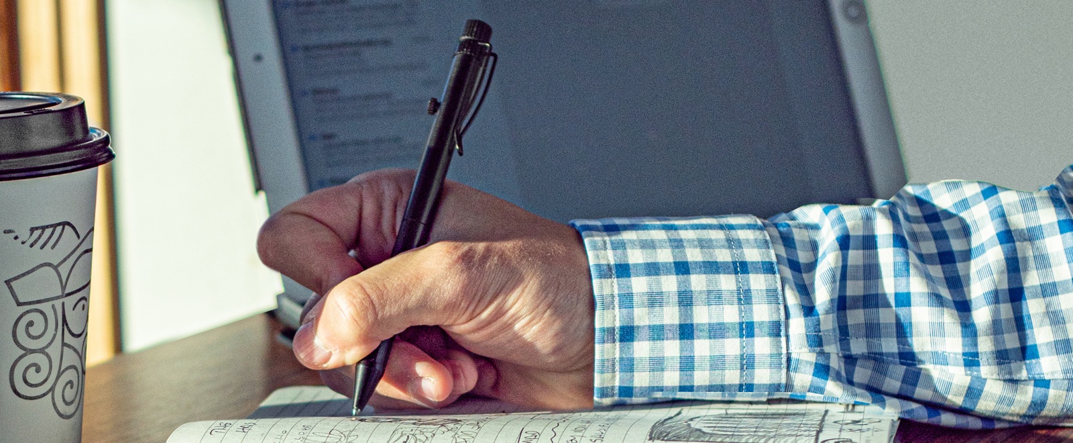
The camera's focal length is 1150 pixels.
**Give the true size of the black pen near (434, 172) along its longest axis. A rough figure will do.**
12 cm

